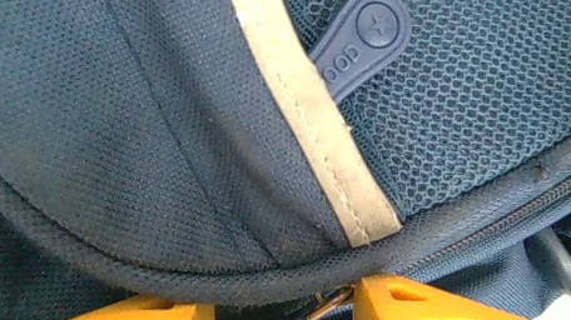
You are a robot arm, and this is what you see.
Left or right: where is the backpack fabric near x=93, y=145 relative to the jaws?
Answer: left
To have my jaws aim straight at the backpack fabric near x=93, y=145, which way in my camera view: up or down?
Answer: up
